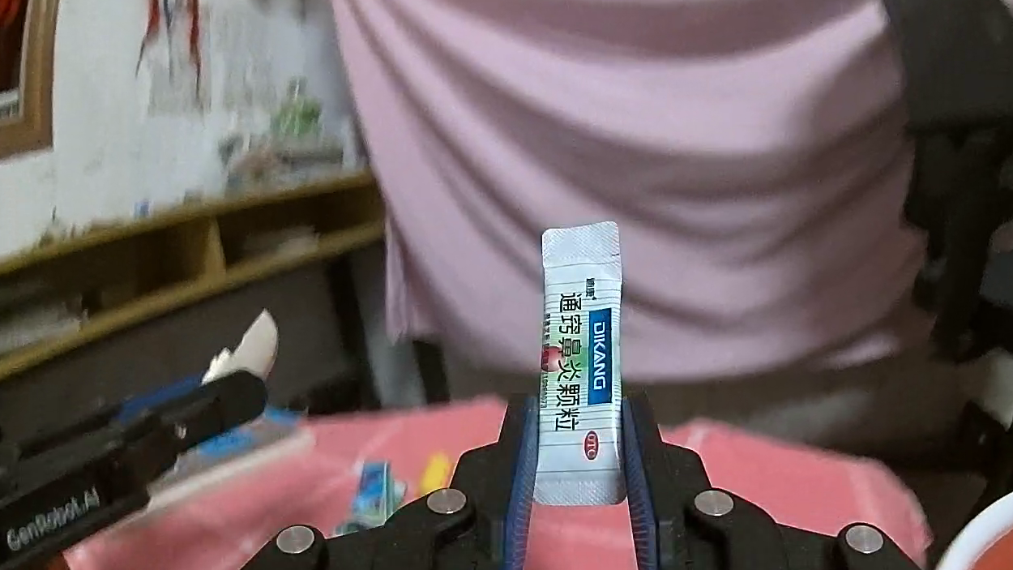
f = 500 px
1. Compared with the medicine sachet, is the folded blue-green wrapper on the right or the left in the picture?
1: left 2: right
1
2. The medicine sachet stays put while the folded blue-green wrapper is moved to it. Is that move closer to the camera or farther from the camera?
1: farther 2: closer
2
3. In image coordinates, must the folded blue-green wrapper move up or down to reach the medicine sachet?
1: up 2: down
1
4. Considering the gripper fingers open to 4 cm, is the medicine sachet too wide to fit between them?
1: Yes 2: No
2
